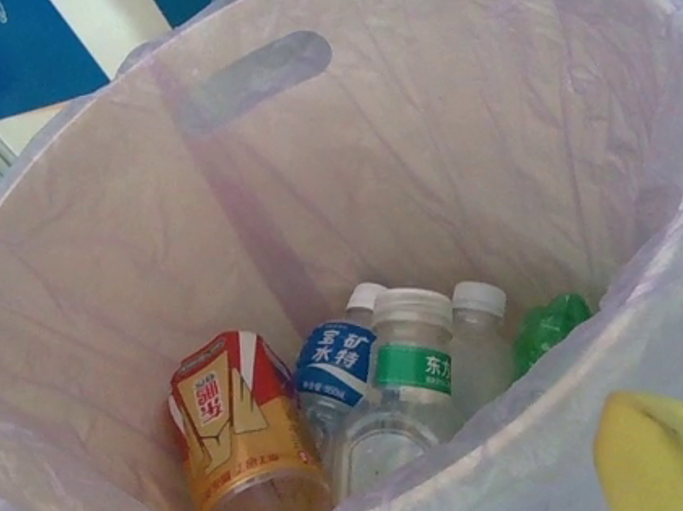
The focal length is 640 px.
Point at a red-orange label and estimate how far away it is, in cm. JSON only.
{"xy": [231, 403], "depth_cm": 28.8}
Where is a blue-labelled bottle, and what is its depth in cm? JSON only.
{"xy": [331, 378], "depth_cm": 34.6}
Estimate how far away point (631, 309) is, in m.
0.115
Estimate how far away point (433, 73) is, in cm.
31.1
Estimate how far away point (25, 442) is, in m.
0.197
